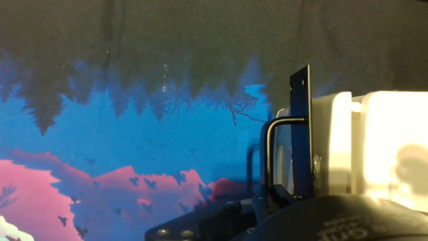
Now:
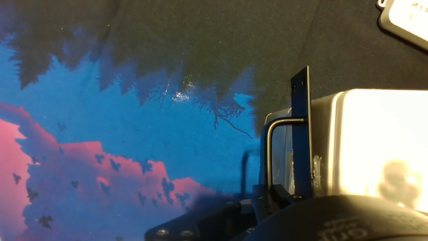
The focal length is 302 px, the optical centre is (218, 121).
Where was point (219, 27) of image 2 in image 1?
[214, 25]
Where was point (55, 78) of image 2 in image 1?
[71, 116]
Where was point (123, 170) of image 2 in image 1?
[159, 186]
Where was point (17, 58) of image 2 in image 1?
[29, 106]
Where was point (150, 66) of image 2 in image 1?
[158, 81]
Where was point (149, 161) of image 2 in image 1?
[181, 172]
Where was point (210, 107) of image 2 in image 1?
[225, 105]
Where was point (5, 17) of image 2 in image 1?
[4, 69]
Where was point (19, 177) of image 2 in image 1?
[64, 219]
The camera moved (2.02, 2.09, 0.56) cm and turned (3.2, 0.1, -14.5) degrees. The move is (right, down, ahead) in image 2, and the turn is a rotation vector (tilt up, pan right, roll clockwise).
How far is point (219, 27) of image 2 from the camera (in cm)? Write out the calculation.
In image 1: (214, 25)
Lens distortion: small
Corrected for the turn = (214, 25) rotated by (-3.2, -0.1, 14.5) degrees = (235, 45)
Shift in y = 45 - 27 = 18 px
Pixels from centre = 45 - 121 = -76 px
Depth = (focal length · move down - pixels from centre · move ahead) / shift = (302 · 2.09 - (-76) · 0.56) / 18 = (631.18 - (-42.56)) / 18 = 673.74 / 18 = 37.4 cm
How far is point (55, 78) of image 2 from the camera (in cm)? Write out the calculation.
In image 1: (71, 116)
Lens distortion: small
Corrected for the turn = (71, 116) rotated by (-3.2, -0.1, 14.5) degrees = (75, 96)
Shift in x = 75 - 55 = 20 px
Pixels from centre = 75 - 218 = -143 px
Depth = (focal length · move right - pixels from centre · move ahead) / shift = (302 · 2.02 - (-143) · 0.56) / 20 = (610.04 - (-80.08)) / 20 = 690.12 / 20 = 34.5 cm
